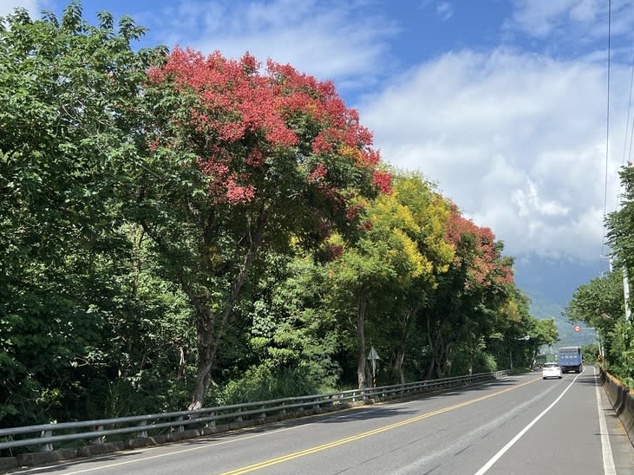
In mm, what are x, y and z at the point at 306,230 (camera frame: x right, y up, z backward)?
(-362, 257, -22196)

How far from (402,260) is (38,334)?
64.6 ft

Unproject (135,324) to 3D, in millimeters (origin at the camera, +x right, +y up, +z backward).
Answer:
(-6665, -3206, -23417)

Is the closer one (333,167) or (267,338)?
(333,167)

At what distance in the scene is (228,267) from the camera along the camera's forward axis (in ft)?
71.0

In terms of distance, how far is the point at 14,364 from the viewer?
45.3ft

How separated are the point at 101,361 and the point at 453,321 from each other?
34.8 metres

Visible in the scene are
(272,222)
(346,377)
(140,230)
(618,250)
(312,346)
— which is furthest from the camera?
(346,377)

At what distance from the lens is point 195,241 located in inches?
830

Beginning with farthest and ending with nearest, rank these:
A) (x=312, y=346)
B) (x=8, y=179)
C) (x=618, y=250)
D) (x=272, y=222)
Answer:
(x=312, y=346) → (x=272, y=222) → (x=618, y=250) → (x=8, y=179)

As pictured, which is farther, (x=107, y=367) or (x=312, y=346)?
(x=312, y=346)

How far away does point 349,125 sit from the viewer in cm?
2014

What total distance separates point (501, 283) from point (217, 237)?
1260 inches

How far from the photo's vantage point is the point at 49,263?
16101 millimetres

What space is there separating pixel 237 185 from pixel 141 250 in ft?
27.0

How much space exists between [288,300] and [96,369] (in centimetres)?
1481

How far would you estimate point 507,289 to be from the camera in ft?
164

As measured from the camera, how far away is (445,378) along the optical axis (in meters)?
50.5

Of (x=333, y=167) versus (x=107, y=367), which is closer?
(x=333, y=167)

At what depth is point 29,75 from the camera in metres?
14.2

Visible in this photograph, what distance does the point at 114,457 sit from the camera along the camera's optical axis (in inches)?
549

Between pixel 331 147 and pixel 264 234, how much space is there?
478 cm

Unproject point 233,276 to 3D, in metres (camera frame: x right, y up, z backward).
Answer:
(-3.01, -1.40, -23.01)
